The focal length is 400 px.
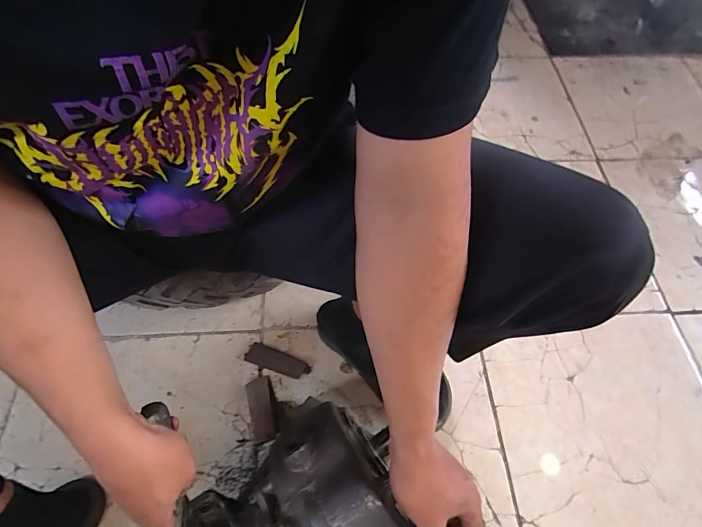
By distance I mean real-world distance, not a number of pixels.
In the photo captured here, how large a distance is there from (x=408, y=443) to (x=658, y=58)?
124.9cm

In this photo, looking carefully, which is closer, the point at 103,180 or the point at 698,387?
the point at 103,180

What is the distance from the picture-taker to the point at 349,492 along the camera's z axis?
40.3 cm

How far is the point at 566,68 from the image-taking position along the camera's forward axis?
3.435 ft

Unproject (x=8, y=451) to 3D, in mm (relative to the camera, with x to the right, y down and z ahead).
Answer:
(-529, 290, 611)

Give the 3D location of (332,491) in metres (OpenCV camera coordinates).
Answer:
(-0.019, 0.237, 0.411)

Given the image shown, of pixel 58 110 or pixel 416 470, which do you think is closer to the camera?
pixel 58 110

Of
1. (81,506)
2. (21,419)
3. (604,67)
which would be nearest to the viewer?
(81,506)

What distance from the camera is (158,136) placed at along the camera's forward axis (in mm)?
290

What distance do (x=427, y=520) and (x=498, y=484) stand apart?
1.012 feet

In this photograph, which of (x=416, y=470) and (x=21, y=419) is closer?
(x=416, y=470)

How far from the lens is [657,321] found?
0.760 m

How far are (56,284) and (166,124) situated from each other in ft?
0.529

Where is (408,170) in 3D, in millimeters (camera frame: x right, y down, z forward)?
(40, -65, 280)

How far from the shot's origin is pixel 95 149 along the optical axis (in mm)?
249

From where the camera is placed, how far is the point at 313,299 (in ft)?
2.433

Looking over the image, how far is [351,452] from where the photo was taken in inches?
17.32

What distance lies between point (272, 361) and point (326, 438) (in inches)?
10.62

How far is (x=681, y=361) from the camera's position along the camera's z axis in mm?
740

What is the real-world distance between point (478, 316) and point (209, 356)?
1.731 ft

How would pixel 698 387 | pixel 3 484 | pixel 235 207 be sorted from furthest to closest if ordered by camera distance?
pixel 698 387, pixel 3 484, pixel 235 207

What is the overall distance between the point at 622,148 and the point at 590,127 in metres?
0.086

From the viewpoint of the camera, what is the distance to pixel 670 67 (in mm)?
1046
